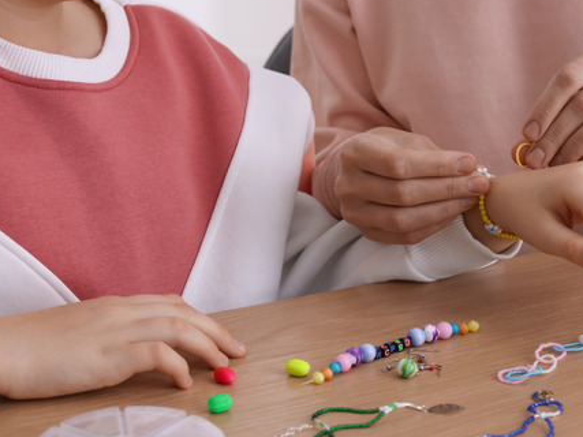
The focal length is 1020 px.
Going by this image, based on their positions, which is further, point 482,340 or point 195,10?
point 195,10

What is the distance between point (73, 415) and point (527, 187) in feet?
1.59

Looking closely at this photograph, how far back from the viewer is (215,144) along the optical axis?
120 cm

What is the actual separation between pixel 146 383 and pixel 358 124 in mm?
664

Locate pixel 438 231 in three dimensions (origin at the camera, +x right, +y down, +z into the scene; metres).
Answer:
(0.15, 0.01, 1.07)

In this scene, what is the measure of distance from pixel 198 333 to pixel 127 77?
403mm

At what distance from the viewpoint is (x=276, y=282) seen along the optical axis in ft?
4.00

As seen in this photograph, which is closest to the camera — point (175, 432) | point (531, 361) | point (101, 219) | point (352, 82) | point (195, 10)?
point (175, 432)

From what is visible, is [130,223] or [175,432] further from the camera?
[130,223]

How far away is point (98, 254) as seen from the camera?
109cm

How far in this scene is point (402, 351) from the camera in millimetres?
879

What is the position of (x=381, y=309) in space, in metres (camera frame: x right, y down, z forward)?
(0.09, 0.09, 0.98)

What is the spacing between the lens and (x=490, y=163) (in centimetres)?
136

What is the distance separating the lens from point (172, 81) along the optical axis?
1.19 m

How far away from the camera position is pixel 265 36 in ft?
12.2

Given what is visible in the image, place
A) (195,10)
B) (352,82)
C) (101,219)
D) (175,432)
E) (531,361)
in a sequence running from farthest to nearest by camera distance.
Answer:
(195,10) → (352,82) → (101,219) → (531,361) → (175,432)

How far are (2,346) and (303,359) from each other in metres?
0.24

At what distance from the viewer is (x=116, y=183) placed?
111 cm

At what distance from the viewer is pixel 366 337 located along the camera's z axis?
91cm

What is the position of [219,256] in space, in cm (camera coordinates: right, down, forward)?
(-8, 4, 118)

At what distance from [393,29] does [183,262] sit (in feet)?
1.51

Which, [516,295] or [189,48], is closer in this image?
[516,295]

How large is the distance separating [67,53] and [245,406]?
51 cm
